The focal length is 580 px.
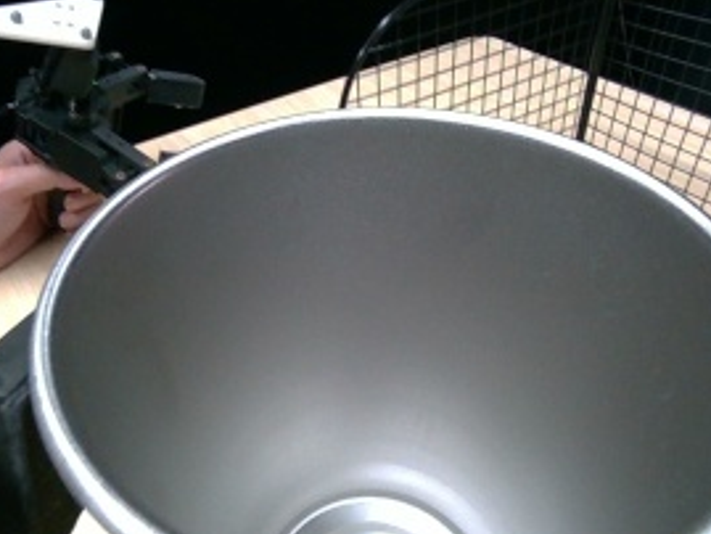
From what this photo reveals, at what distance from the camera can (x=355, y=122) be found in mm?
97

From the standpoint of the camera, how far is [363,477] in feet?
0.398

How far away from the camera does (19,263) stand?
406 millimetres

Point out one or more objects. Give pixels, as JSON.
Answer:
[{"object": "basket", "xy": [704, 99]}]

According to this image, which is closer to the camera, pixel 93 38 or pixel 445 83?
pixel 93 38

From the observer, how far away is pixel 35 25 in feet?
1.002

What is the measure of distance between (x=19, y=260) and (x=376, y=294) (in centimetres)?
39.0

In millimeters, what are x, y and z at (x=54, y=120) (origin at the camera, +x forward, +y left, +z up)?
(339, 186, 91)

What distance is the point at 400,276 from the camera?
0.109 meters

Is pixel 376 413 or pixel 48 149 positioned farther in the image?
pixel 48 149

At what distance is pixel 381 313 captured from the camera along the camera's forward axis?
0.112 m

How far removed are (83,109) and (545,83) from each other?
43.5 cm

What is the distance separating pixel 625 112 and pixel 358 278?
500 millimetres

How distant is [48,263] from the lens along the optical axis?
15.92 inches

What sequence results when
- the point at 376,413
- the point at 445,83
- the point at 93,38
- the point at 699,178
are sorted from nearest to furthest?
the point at 376,413
the point at 93,38
the point at 699,178
the point at 445,83

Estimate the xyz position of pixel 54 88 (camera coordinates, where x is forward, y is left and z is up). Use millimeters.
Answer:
(336, 185, 110)

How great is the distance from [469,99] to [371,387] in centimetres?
49.9

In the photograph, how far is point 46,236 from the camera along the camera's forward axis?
1.405 ft
